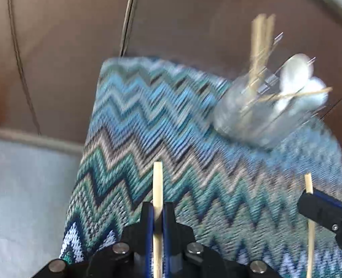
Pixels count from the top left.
I need to know if the zigzag-patterned cloth @ [128, 135] is closer than 10 cm to the camera.
A. No
B. Yes
=> A
Tell me the distance between the zigzag-patterned cloth @ [128, 135] and the surface at [149, 91].
A. 10.5 cm
B. 17.7 cm
C. 29.9 cm
D. 6.2 cm
=> A
Depth estimate for the wooden chopstick @ [158, 183], please.
A. 8.5 cm
B. 17.4 cm
C. 12.2 cm
D. 25.0 cm
=> C
Am I right that the surface at [146, 73] is closer to the camera than the surface at [265, 192], or not?
A. No
B. Yes
=> A
i need the depth for the surface at [149, 91]
A. 90.6 cm
B. 34.2 cm
C. 55.6 cm
D. 147.6 cm
=> B
Depth-wise, how much farther is the surface at [275, 261] than the surface at [139, 236]?
A. 4.9 cm
B. 2.8 cm
C. 14.8 cm
D. 8.5 cm
=> C
Next, the distance between the wooden chopstick @ [158, 183] and the surface at [194, 12].
A. 17.6 cm
B. 32.3 cm
=> B
What's the range from the camera to the surface at [44, 29]?
A. 90.8 cm
B. 54.3 cm
C. 32.5 cm
=> C
